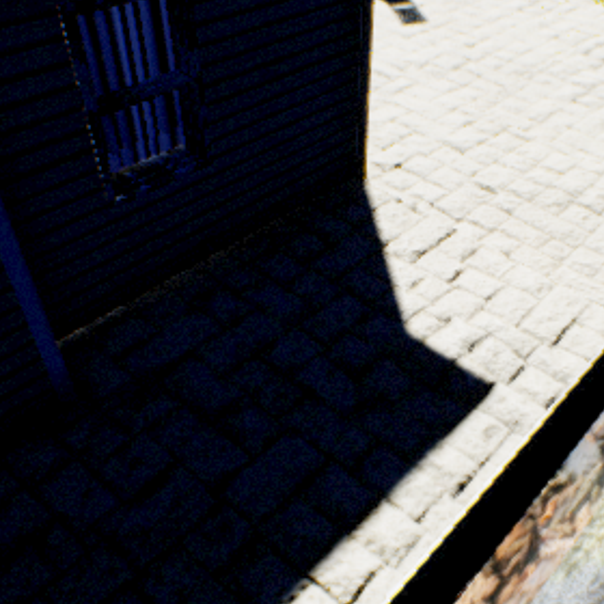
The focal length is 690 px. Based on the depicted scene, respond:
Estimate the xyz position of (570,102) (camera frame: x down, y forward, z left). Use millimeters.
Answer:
(-2933, 9723, -3968)

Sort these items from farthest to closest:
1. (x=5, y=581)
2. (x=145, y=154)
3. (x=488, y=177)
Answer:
1. (x=488, y=177)
2. (x=145, y=154)
3. (x=5, y=581)

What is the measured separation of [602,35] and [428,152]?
555 cm

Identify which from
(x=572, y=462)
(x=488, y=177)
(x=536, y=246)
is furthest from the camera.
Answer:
(x=488, y=177)

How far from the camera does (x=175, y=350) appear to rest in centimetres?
618

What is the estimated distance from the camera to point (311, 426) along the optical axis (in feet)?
18.1

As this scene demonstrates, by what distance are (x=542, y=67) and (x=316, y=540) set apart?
8727 millimetres

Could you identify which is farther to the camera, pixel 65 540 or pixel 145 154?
pixel 145 154

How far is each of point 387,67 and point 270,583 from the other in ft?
26.5

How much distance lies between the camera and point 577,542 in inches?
39.5

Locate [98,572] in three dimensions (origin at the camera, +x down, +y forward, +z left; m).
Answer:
(1.76, 4.71, 1.26)

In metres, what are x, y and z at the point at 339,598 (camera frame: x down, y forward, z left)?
(1.94, 4.45, -0.27)

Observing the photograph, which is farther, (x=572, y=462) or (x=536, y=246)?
(x=536, y=246)

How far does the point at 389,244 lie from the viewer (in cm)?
724

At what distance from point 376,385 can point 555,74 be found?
711 centimetres

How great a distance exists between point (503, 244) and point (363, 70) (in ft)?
7.63

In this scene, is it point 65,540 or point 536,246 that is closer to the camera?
point 65,540

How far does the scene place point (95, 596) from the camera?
181 inches

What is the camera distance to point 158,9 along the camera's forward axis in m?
5.87

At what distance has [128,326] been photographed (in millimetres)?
6411

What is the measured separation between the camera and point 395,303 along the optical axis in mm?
6565

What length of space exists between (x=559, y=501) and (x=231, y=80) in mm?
5567

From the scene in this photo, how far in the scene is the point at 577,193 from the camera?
26.1 feet
